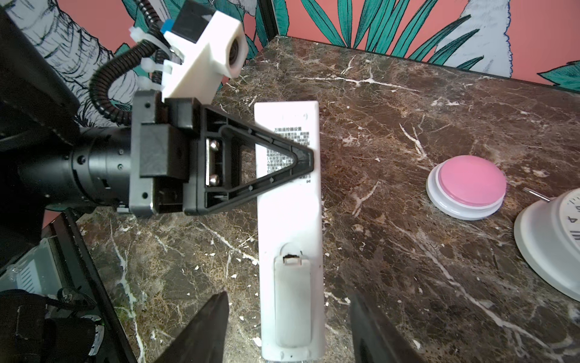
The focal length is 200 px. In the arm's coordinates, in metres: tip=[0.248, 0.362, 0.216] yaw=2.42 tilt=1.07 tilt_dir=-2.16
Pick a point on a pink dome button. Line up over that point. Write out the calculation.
Pink dome button: at (472, 180)
Where the gripper would land: (299, 311)
Gap right in the picture ≈ 0.212 m
Gap up in the picture ≈ 0.142 m
Picture right, in the arm's axes = (cos(yaw), sin(yaw)) = (cos(2.42), sin(2.42)) = (-0.751, 0.661)
Picture up, in the arm's axes = (-sin(yaw), cos(yaw)) = (-0.661, -0.751)
Move = gap right × picture right + gap up × picture up = 0.212 × (-0.751, 0.661) + 0.142 × (-0.661, -0.751) = (-0.253, 0.033) m
New position = tip + move = (0.248, 0.362) + (-0.253, 0.033) = (-0.005, 0.395) m
Distance to move = √((-0.253)² + 0.033²) = 0.255 m
Already lined up (within 0.02 m)? 0.255 ≥ 0.02, so no
